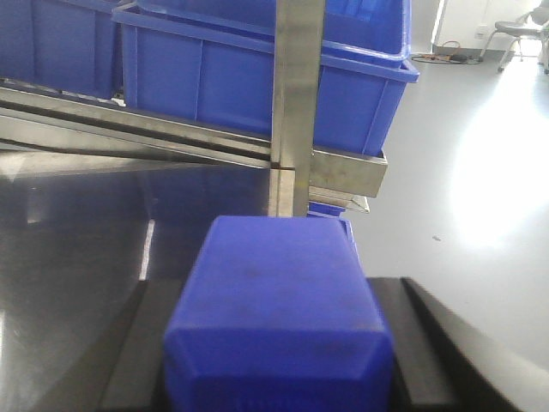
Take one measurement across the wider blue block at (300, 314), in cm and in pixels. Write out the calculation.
Real size ≈ 3.7 cm
Edge pixels: (173, 314), (380, 314)
Size in the image = 380 - 173 = 207 px
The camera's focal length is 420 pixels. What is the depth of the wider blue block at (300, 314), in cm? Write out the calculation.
Distance from the camera = focal length * real size / size in the image = 420 * 3.7 / 207 = 7.5 cm
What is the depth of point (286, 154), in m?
0.646
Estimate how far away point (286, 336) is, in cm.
7.2
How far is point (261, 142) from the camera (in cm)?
68.1
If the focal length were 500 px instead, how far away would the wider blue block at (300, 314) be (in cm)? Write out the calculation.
Distance from the camera = focal length * real size / size in the image = 500 * 3.7 / 207 = 8.9 cm
